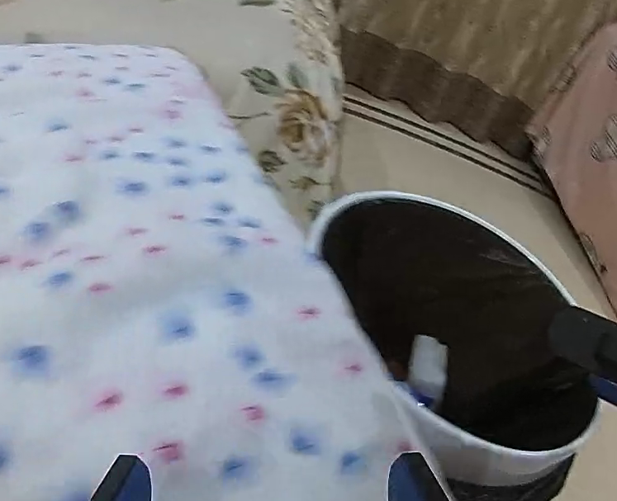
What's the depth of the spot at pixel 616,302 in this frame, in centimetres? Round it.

142 centimetres

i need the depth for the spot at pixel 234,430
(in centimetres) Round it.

15 centimetres

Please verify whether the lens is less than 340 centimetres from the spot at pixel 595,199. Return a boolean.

true

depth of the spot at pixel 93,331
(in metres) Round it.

0.16 metres

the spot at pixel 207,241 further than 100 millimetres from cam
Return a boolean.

true

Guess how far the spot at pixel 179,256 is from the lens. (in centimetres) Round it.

19 centimetres

